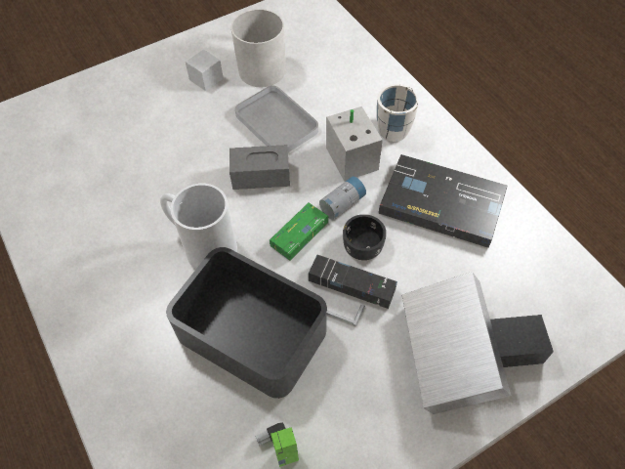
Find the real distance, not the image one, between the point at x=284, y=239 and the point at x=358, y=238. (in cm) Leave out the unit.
10.3
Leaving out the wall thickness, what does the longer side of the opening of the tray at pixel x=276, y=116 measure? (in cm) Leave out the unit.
11.5
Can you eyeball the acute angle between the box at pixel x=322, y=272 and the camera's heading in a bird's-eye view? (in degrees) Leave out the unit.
67
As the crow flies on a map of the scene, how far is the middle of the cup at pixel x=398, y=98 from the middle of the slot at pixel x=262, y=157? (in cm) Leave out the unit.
21.5
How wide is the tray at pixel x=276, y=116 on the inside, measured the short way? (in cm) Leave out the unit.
7.9
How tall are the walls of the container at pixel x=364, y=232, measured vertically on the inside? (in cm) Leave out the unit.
2.6
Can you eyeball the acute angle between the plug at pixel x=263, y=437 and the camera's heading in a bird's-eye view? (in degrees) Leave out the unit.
65
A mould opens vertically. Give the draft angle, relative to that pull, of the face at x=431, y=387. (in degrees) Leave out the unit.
61
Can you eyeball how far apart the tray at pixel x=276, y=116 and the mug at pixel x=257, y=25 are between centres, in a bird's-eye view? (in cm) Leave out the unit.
12.0
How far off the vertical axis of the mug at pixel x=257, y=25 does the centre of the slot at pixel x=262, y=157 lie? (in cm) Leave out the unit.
22.3
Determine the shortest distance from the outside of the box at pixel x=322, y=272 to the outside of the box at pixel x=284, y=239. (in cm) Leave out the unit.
2.9
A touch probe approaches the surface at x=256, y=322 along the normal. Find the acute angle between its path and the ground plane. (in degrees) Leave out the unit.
90
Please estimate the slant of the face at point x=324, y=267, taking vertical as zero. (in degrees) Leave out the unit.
90
